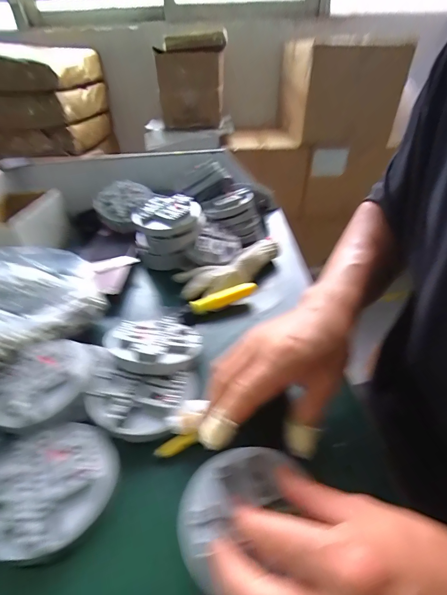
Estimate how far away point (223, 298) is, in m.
0.44
